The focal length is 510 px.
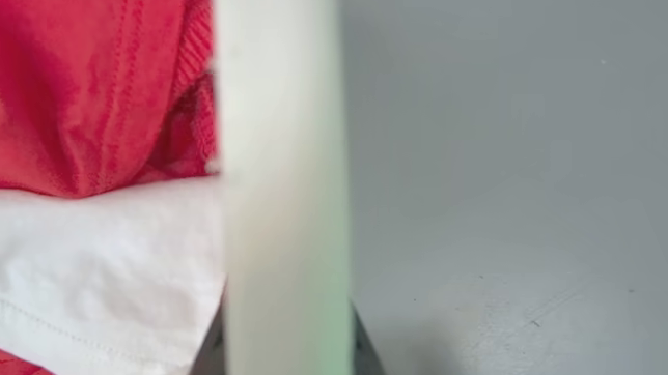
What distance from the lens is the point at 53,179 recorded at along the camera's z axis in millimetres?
155

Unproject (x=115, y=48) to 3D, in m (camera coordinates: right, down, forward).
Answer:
(-0.068, -0.044, 0.157)

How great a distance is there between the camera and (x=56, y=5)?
0.155m

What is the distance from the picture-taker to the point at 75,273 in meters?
0.155

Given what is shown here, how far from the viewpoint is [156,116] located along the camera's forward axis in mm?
168

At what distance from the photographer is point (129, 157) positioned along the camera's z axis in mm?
167

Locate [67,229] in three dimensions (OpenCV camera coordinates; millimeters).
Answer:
(-86, 13, 156)

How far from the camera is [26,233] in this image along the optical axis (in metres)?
0.154

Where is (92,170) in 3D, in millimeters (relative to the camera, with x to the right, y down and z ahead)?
(-80, -6, 162)

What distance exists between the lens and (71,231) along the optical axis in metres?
0.156

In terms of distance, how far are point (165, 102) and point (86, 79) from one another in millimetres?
25

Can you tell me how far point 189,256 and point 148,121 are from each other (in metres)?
0.047

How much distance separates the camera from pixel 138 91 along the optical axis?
0.532 feet

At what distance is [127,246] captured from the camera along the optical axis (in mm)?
158
